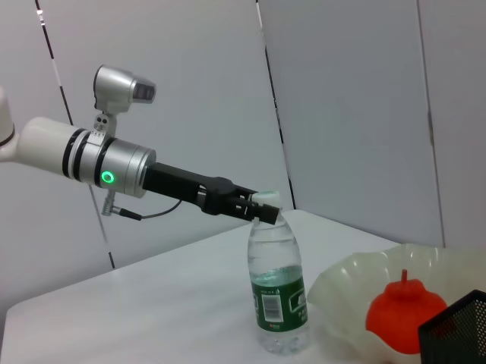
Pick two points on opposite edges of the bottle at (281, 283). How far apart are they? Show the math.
Real size ≈ 5.6 cm
Edges: (252, 288), (302, 281)
Size in the image = sqrt((302 - 252)^2 + (288 - 281)^2) = 50 px
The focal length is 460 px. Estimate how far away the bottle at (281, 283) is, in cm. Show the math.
Distance = focal length * real size / size in the image = 460 * 5.6 / 50 = 51.5 cm
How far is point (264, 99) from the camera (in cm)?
96.9
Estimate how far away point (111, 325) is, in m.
0.67
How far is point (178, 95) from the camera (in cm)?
89.9
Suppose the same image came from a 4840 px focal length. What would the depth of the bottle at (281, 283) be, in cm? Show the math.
Distance = focal length * real size / size in the image = 4840 * 5.6 / 50 = 542.1 cm
